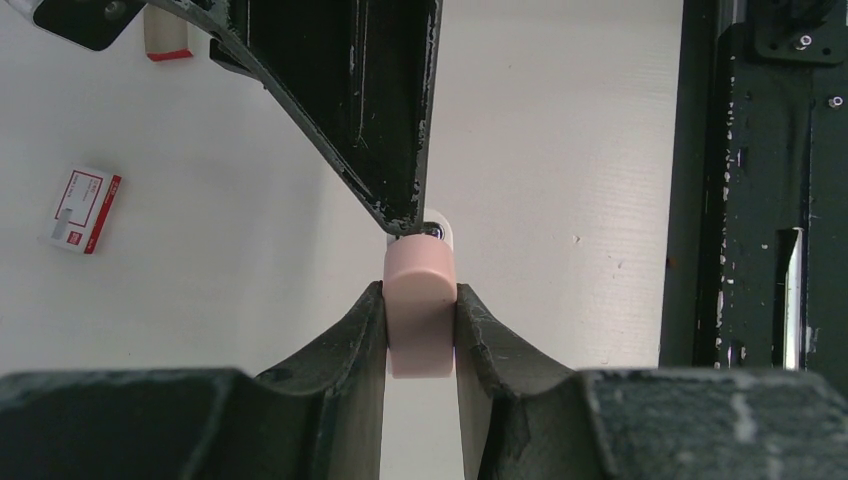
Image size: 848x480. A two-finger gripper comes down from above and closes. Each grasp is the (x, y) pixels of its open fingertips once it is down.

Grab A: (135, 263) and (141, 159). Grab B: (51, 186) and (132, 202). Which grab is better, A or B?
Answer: B

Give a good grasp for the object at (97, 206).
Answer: [[77, 265], [86, 162]]

